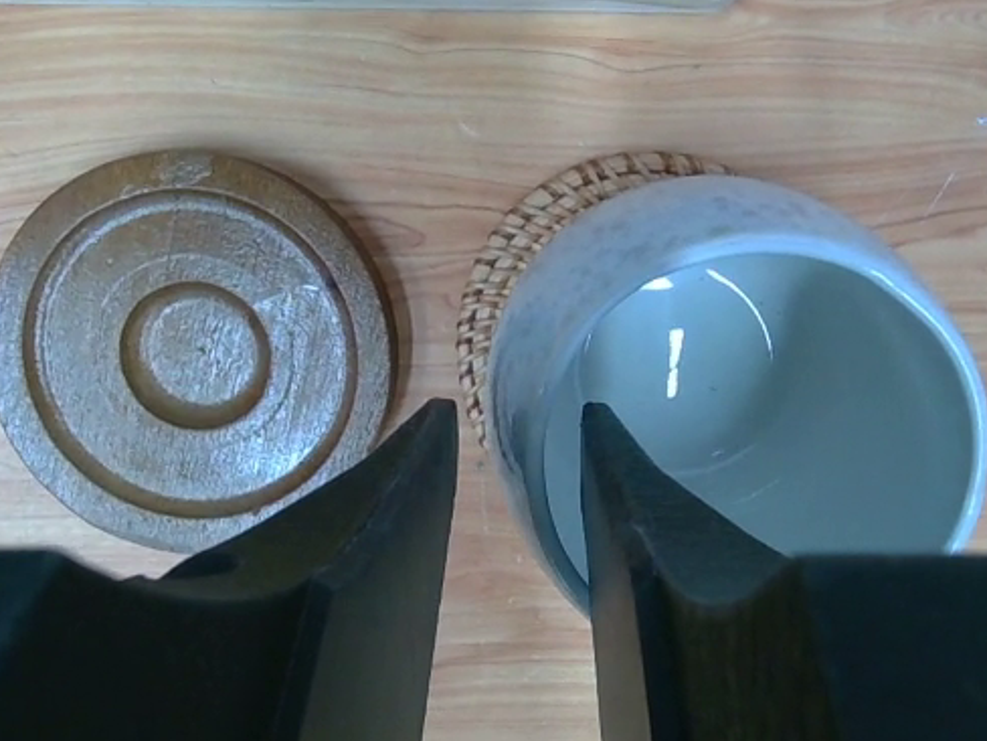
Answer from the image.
**Which way, left or right, should the robot turn its wrist to bring the white cup near (765, 345) to the middle of the picture?**
right

**If the white cup near (765, 345) gets towed away from the middle of the image, which side goes first, left or right?**
right

